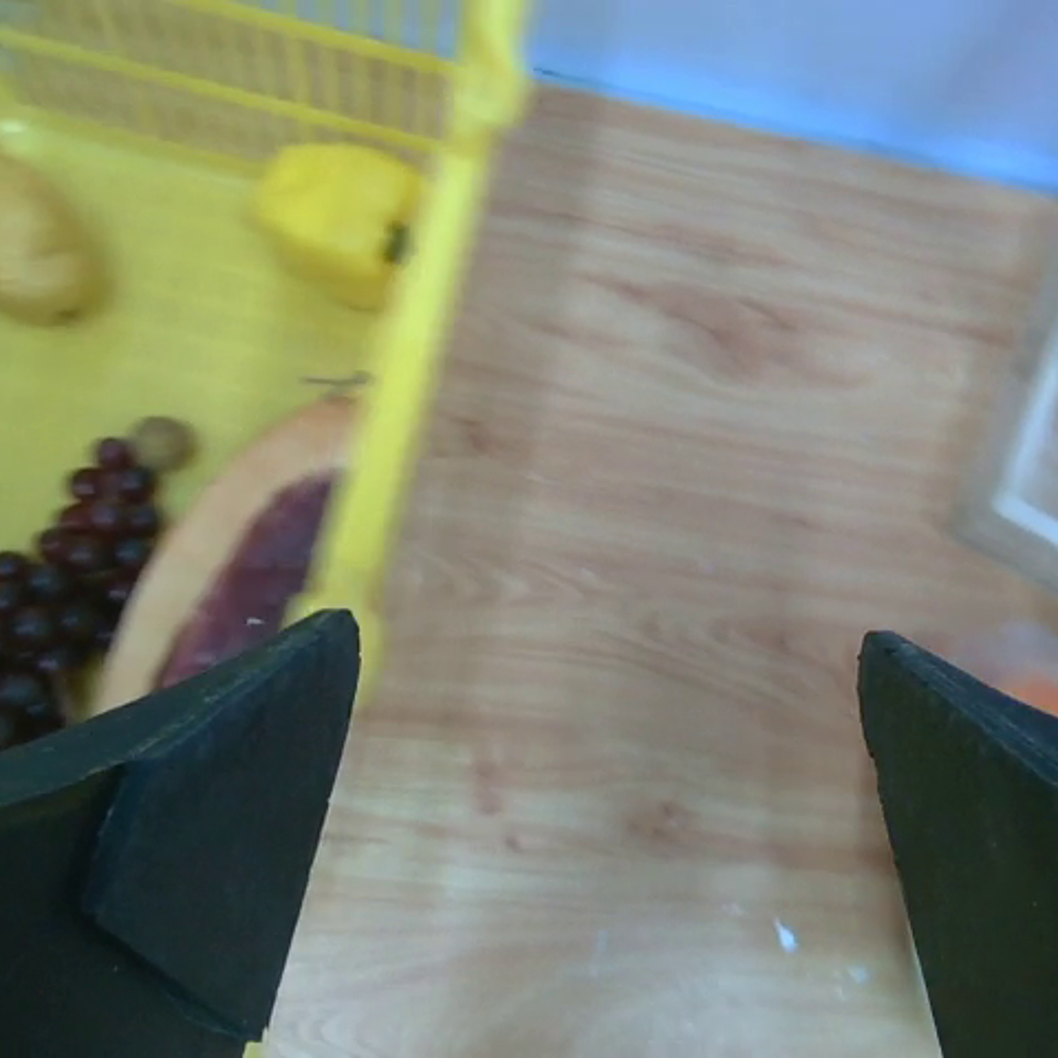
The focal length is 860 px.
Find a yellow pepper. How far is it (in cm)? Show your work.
Position in the image: (342, 217)
Endpoints: (308, 275), (360, 146)
Size in the image = √((360 − 308)² + (275 − 146)²) = 139 px
Real size ≈ 6.8 cm
Depth = focal length × real size / size in the image = 860 × 6.8 / 139 = 42.1 cm
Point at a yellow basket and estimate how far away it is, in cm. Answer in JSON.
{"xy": [422, 375], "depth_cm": 22.1}
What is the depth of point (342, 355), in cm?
45.7
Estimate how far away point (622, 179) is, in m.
0.522
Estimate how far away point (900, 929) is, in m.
0.432
